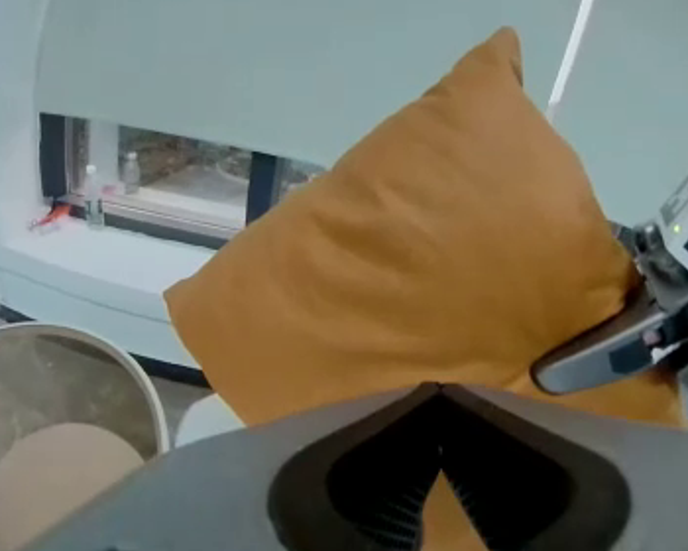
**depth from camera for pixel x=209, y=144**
103.0 cm

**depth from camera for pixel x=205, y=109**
79.2 cm

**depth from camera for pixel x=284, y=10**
65.1 cm

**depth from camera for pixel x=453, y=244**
14.9 cm

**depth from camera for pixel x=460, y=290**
15.5 cm

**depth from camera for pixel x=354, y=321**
18.2 cm

